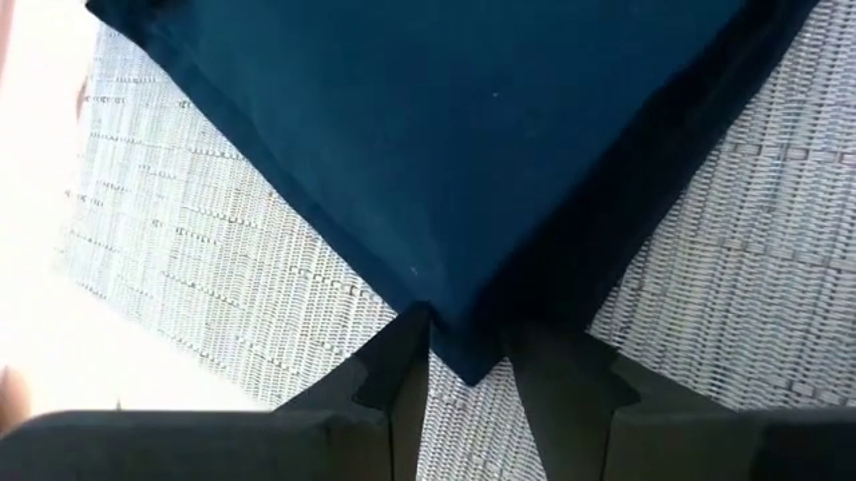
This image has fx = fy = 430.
Q1. Check: the grey fabric @ column 189, row 247 lies to the left of the end effector?
a: No
b: Yes
A1. b

Q2. Give the along-axis distance from the fingertip plane to the grey fabric @ column 189, row 247.
a: 5.9 centimeters
b: 4.0 centimeters
A2. a

